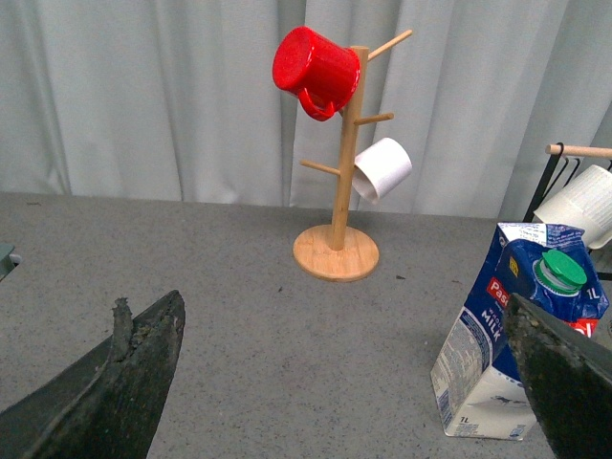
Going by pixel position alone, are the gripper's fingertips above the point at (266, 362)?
Yep
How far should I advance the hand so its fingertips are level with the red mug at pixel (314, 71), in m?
About 0.324 metres
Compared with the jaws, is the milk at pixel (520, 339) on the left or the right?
Right
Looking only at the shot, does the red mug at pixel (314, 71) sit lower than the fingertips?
Nope
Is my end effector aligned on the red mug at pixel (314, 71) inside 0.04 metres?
Yep
